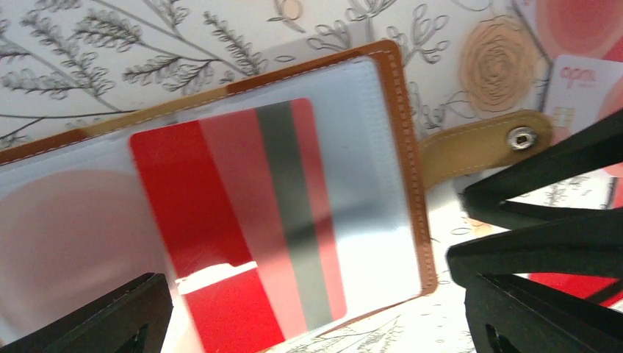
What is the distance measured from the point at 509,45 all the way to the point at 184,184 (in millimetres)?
137

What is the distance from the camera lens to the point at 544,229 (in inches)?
3.52

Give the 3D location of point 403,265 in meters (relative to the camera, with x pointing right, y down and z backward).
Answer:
(0.036, 0.035, -0.124)

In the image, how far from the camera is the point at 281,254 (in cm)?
11.1

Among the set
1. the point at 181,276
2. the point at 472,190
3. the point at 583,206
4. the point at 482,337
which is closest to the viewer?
the point at 482,337

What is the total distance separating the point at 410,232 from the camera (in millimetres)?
121

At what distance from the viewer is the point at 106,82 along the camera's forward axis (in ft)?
0.314

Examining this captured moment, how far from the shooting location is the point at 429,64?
122 mm

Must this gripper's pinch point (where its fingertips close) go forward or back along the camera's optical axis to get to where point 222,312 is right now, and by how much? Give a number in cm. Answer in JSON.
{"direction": "forward", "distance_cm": 1.7}

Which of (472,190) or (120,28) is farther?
(472,190)

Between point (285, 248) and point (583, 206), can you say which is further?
point (583, 206)

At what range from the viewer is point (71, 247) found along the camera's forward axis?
0.322 feet

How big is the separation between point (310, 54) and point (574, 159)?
0.327 ft

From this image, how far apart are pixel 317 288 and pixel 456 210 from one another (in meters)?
0.073

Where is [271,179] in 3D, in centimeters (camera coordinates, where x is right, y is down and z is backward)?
(-1.3, 0.1, -10.3)

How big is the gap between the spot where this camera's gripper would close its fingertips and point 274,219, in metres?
0.027

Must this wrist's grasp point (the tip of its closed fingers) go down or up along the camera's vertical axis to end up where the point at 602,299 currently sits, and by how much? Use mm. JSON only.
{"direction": "down", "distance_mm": 39}

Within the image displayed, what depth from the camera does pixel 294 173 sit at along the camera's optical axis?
0.104m

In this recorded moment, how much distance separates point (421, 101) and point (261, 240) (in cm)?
8.1

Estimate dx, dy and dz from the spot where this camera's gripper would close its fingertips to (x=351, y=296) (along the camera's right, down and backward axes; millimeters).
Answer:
(13, 12, -27)

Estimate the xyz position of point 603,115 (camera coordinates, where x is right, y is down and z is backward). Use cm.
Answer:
(13.9, -2.9, -15.1)

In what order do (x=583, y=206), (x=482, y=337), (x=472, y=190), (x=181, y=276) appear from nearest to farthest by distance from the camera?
1. (x=482, y=337)
2. (x=181, y=276)
3. (x=472, y=190)
4. (x=583, y=206)

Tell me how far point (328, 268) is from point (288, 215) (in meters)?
0.027

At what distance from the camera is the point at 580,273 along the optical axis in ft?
0.268

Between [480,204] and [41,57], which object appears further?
[480,204]

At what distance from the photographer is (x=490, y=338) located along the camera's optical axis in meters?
0.082

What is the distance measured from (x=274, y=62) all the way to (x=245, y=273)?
0.240ft
